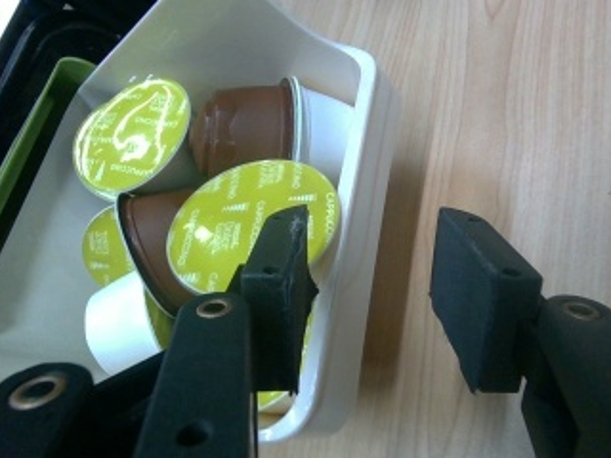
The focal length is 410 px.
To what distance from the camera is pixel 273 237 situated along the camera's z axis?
89 mm

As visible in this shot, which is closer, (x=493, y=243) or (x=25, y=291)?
(x=493, y=243)

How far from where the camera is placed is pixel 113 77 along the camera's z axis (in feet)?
0.641

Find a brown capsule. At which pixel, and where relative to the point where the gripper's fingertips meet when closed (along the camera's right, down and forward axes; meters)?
[245, 123], offset (-0.039, -0.045, 0.039)

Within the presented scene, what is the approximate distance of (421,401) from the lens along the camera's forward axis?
0.144m

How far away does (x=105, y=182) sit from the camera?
0.164 metres

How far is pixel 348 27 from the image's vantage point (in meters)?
0.277

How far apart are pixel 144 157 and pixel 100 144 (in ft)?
0.086

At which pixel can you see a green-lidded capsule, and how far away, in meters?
(245, 224), 0.126 meters

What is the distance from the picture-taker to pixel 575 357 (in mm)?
56

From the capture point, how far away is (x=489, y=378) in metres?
0.077

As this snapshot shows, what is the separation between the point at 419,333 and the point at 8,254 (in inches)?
7.18

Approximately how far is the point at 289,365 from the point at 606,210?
10.9 cm

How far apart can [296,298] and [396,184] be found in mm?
124

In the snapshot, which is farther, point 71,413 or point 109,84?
point 109,84

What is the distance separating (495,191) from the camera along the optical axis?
15.1 cm

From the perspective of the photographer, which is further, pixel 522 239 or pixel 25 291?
pixel 25 291

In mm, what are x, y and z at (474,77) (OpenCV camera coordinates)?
(76, -68, 179)

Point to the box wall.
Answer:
(363, 123)

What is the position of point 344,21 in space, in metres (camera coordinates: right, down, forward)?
(0.028, -0.144, 0.284)
